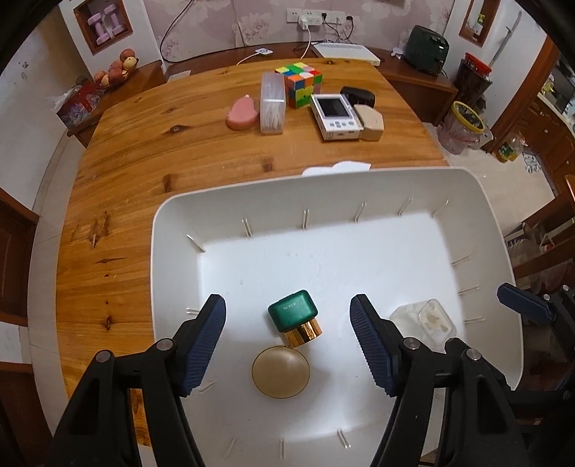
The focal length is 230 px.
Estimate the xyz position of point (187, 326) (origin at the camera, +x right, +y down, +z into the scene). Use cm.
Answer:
(-4.3, 4.0, 8.6)

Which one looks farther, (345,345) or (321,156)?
(321,156)

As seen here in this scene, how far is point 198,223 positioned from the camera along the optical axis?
0.20 meters

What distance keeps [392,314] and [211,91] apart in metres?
0.44

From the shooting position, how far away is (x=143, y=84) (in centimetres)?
68.8

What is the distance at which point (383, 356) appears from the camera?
0.239ft

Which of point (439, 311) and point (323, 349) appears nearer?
point (439, 311)

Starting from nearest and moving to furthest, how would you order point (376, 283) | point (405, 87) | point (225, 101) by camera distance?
point (376, 283)
point (225, 101)
point (405, 87)

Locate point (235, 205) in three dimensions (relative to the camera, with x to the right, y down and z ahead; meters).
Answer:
(-0.042, -0.023, 0.182)

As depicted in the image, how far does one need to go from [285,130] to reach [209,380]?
1.038ft

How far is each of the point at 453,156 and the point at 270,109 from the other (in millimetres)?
1435

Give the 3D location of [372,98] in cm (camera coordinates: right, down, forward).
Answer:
(13.5, -21.6, 30.1)

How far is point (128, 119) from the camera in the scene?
0.33 metres

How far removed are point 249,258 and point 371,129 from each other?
0.23 m

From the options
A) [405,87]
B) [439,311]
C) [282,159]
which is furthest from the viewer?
[405,87]

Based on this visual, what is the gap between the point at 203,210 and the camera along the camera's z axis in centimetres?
18.1

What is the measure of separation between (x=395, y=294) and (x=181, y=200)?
21.8 centimetres

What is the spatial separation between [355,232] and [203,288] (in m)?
0.17

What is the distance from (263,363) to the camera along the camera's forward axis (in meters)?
0.17

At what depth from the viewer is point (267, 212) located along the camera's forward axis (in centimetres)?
20.0

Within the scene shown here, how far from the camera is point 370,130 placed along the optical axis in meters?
0.27

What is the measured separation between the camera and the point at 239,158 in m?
0.28

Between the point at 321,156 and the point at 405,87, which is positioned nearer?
the point at 321,156
